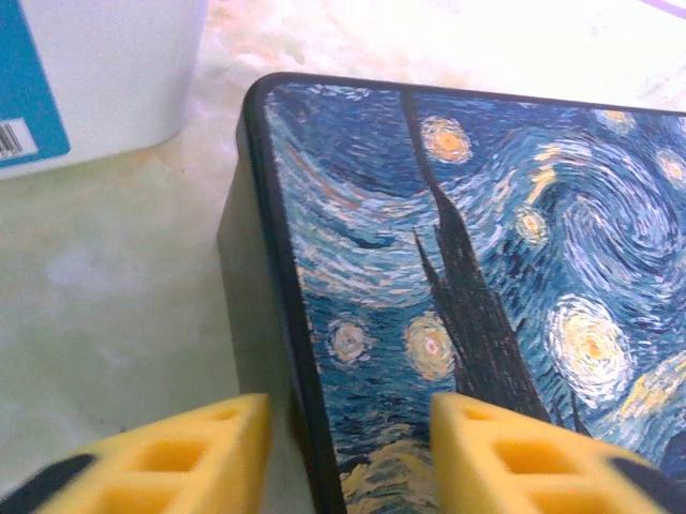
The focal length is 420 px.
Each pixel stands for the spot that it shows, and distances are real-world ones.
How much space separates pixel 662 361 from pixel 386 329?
0.312 ft

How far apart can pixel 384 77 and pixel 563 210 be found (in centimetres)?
15.3

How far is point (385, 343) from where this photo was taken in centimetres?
9.8

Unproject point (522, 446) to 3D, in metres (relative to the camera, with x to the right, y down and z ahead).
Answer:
(0.030, 0.032, 0.071)

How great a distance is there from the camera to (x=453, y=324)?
4.20 inches

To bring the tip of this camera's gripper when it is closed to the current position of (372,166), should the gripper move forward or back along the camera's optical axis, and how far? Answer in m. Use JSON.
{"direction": "forward", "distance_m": 0.020}

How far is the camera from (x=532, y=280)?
12.2 centimetres

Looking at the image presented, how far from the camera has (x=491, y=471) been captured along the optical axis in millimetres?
61

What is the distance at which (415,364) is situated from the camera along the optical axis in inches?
3.90

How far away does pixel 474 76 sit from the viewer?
0.283 m

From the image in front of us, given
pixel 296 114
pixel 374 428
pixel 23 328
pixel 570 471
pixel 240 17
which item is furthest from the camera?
pixel 240 17

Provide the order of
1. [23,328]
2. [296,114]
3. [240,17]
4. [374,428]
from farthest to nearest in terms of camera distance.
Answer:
[240,17] → [23,328] → [296,114] → [374,428]

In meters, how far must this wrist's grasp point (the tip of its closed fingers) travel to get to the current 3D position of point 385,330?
0.016

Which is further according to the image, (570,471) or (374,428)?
(374,428)

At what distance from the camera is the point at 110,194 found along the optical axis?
167 mm

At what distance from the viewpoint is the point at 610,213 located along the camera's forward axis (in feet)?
0.475

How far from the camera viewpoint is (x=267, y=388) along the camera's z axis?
0.380 ft

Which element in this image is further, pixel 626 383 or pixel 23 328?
pixel 23 328

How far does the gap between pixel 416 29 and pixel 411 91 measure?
0.588 ft

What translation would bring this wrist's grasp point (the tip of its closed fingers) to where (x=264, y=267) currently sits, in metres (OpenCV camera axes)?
(-0.020, -0.027, 0.007)

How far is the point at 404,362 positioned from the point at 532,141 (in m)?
0.092

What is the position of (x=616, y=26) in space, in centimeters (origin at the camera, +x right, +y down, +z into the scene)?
(25.7, -21.7, 39.2)

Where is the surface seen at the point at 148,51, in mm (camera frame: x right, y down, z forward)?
(-60, -64, 130)

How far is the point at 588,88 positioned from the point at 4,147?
14.90 inches

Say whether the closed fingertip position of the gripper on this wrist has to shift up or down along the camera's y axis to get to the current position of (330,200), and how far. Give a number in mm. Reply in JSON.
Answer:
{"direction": "up", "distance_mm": 44}

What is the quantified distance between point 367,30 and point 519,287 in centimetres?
20.7

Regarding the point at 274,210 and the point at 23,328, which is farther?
the point at 23,328
